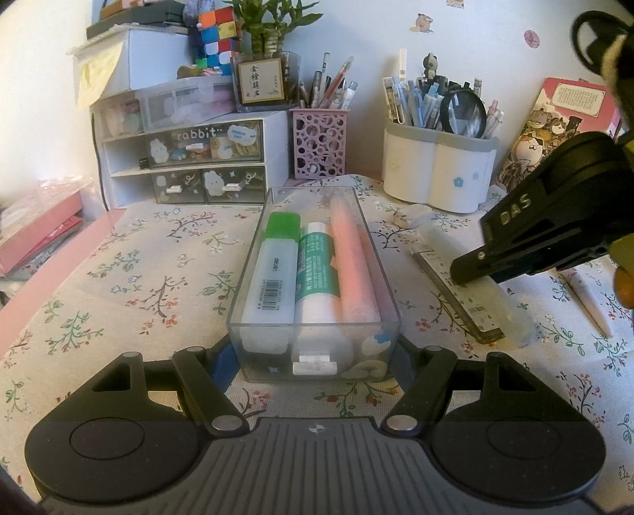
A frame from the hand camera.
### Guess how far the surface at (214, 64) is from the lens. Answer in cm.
30.1 cm or so.

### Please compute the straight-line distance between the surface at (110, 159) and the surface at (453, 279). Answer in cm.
Roughly 40.1 cm.

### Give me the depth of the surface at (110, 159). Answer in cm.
29.4 cm.

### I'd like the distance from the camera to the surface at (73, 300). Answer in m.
About 0.181 m from the camera.

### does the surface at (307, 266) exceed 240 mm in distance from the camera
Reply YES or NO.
NO

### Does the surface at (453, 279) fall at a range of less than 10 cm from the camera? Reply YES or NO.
NO

